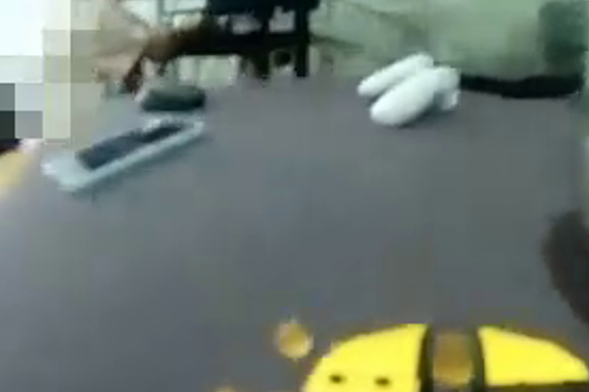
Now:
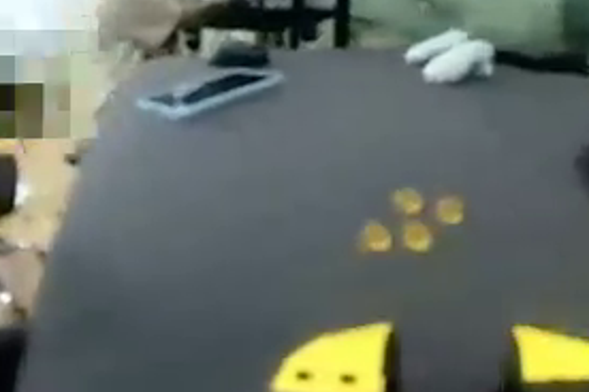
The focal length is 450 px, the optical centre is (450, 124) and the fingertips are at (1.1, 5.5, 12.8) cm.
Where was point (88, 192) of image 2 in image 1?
out of view
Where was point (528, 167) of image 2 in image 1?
[489, 229]
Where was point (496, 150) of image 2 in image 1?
[454, 207]
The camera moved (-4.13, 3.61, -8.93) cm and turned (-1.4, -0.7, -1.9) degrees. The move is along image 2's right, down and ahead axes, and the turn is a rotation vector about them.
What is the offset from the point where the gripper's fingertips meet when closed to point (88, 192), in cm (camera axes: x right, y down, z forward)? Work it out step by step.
Match in image 1: out of view, so can't triangulate
Depth ≈ 22.1 cm
Right of the camera ≈ -23.6 cm
Down from the camera ≈ 4.5 cm
From the fingertips = (right, down, depth) - fingertips = (-23.6, 4.5, 22.1) - (1.1, 5.5, 12.8) = (-24.7, -1.0, 9.3) cm
Between the fingers? no
